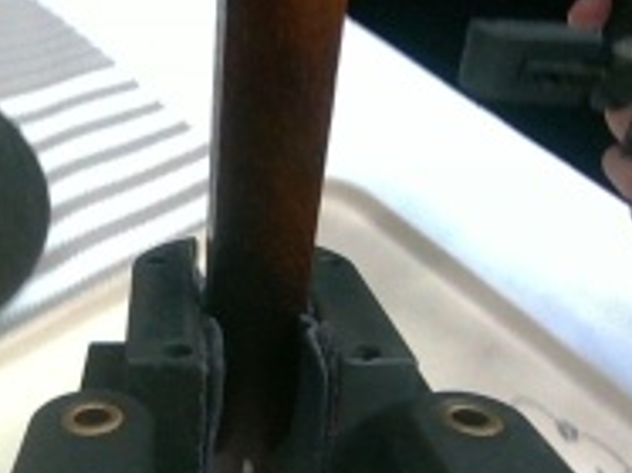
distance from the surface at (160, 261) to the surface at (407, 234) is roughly 33.9 cm
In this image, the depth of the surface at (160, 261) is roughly 10.6 cm.
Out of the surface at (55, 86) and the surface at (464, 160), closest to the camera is the surface at (55, 86).
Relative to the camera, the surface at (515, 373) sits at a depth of 39.6 cm.
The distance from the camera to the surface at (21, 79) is 40.8 cm.
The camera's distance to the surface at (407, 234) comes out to 43.7 cm.
